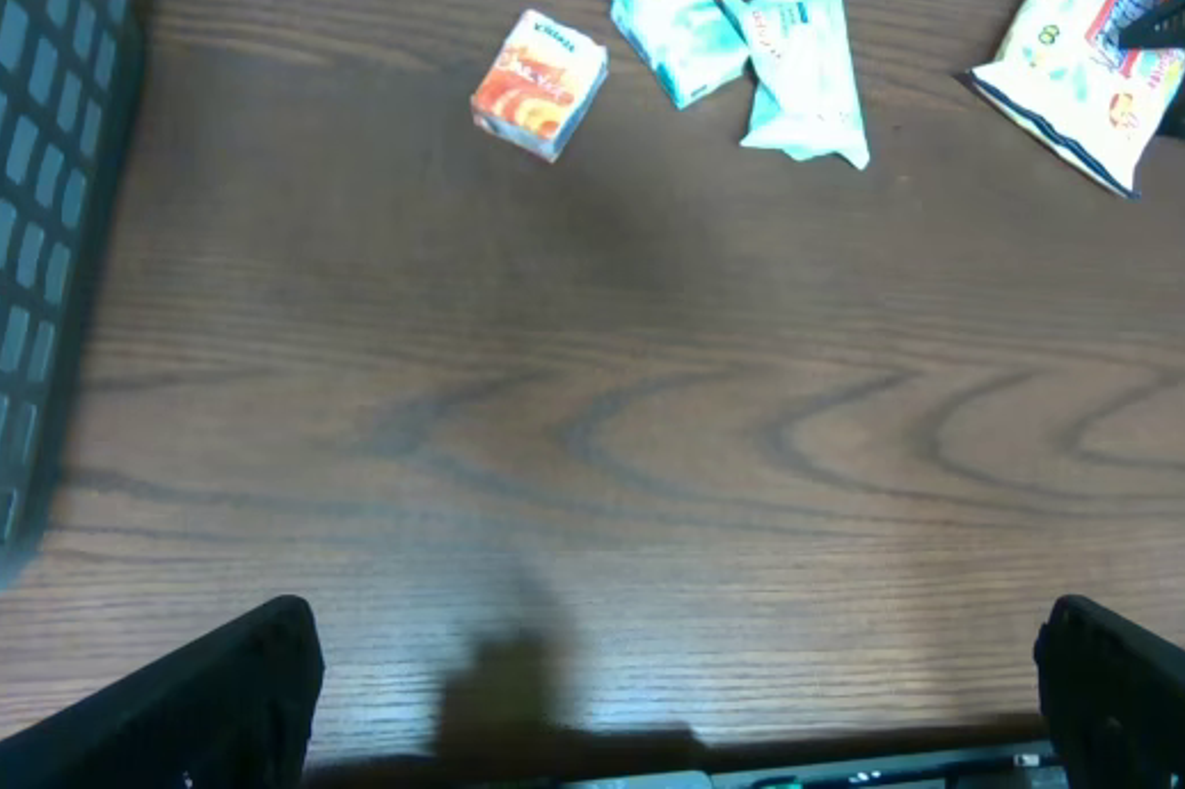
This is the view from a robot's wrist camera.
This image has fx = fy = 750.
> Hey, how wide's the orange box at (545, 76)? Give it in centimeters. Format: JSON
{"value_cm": 5.6}
